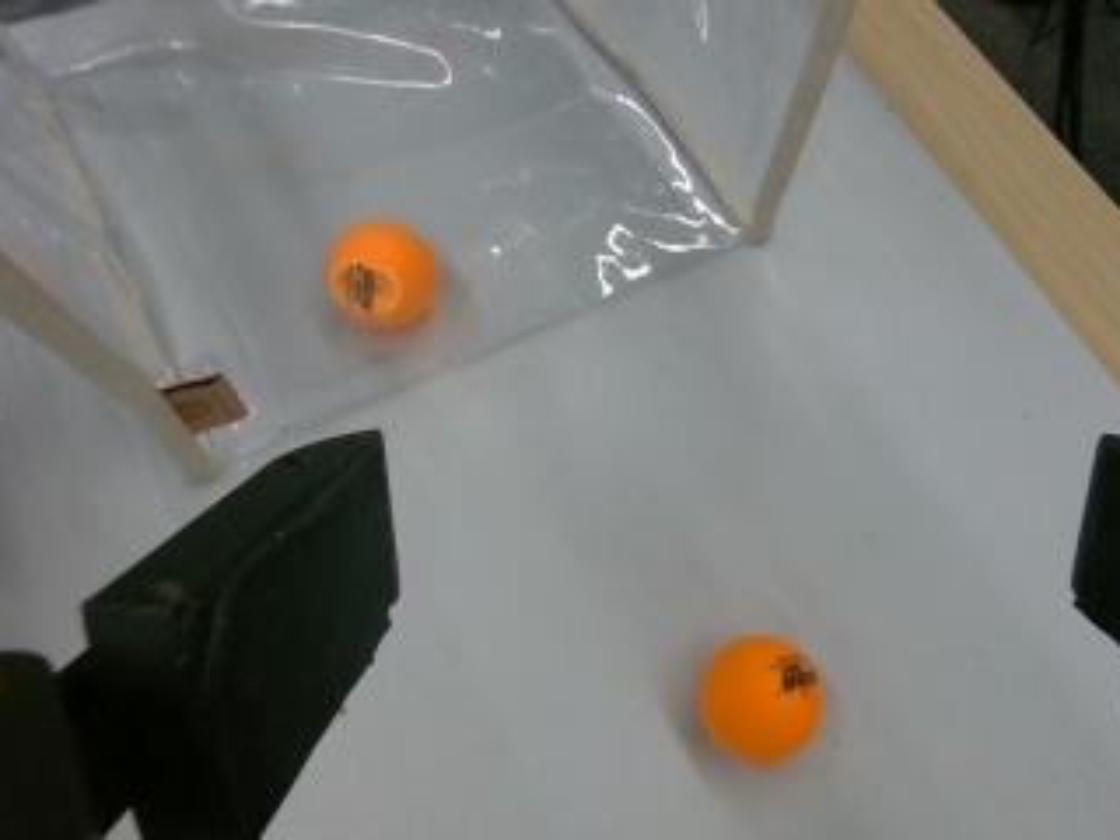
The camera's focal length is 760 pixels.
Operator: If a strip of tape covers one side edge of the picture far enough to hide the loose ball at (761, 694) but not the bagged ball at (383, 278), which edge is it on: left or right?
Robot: Right
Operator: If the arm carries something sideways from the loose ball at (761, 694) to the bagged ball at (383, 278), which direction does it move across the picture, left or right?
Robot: Left
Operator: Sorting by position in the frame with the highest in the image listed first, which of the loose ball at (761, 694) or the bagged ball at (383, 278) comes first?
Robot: The bagged ball
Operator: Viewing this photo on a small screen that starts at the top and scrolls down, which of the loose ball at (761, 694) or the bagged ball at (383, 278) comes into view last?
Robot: The loose ball
